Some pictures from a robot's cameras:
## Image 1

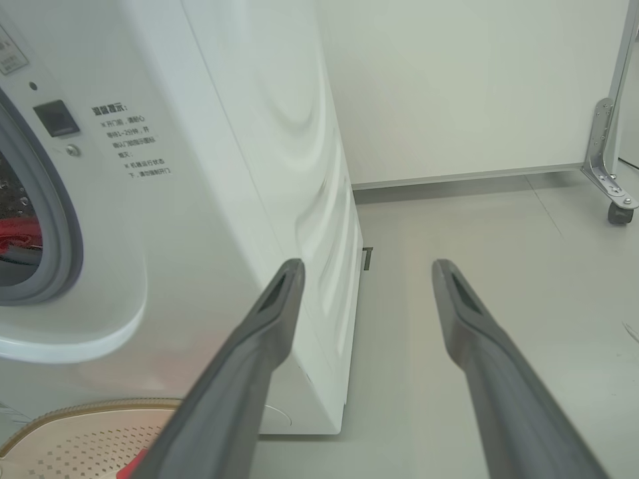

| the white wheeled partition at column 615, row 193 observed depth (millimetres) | 565 |
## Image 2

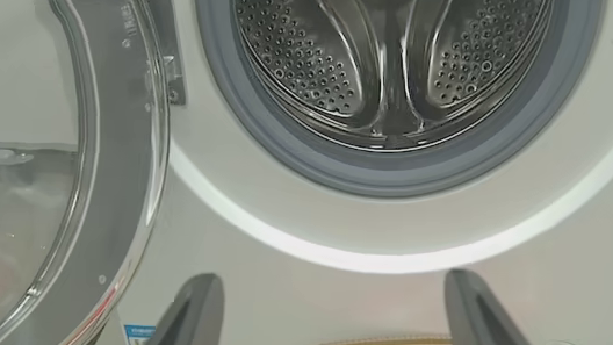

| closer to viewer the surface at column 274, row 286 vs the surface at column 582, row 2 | surface at column 582, row 2 |
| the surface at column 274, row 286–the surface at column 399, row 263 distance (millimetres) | 110 |
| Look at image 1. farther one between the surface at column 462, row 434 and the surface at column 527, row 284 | surface at column 527, row 284 |
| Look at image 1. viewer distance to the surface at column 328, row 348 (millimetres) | 377 |
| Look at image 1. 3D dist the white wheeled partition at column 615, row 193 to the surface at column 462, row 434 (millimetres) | 548 |
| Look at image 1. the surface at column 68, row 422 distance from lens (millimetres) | 393 |
